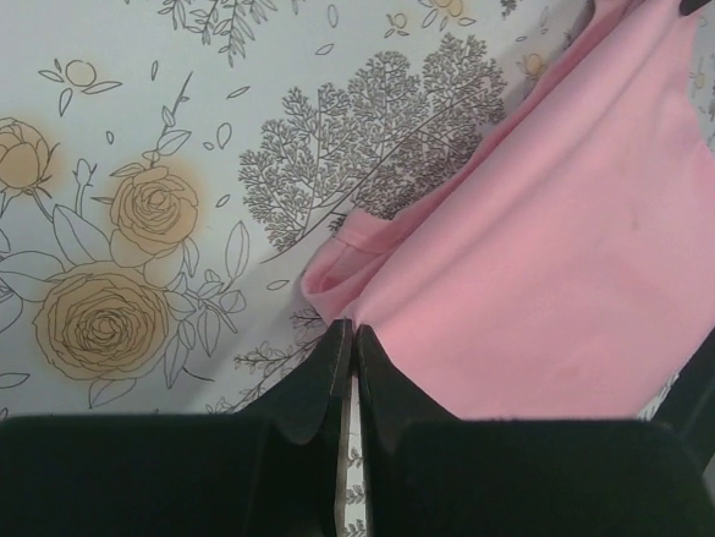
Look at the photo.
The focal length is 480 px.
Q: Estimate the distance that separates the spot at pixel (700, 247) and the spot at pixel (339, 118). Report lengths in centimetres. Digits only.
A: 23
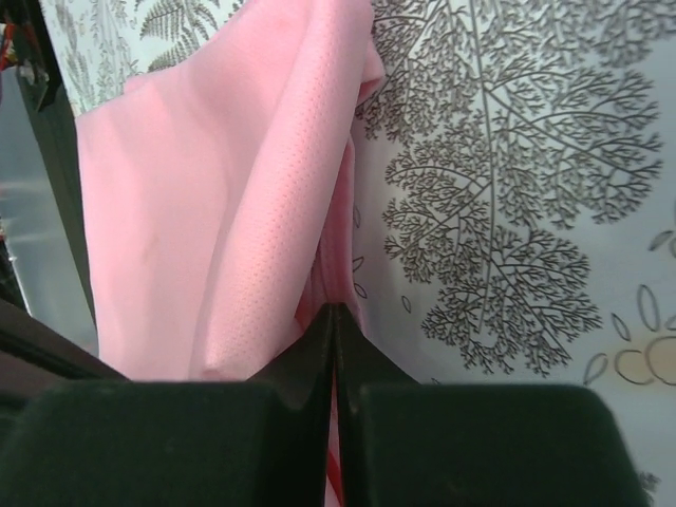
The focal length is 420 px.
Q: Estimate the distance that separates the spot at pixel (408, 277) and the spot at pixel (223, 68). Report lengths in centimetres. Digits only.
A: 10
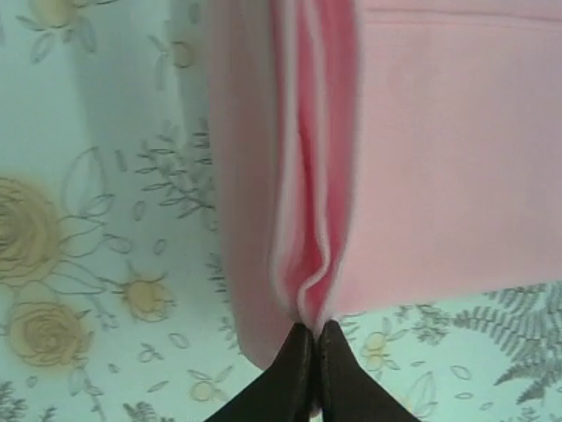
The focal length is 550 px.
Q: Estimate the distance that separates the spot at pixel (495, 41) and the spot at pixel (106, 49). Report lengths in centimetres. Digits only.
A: 14
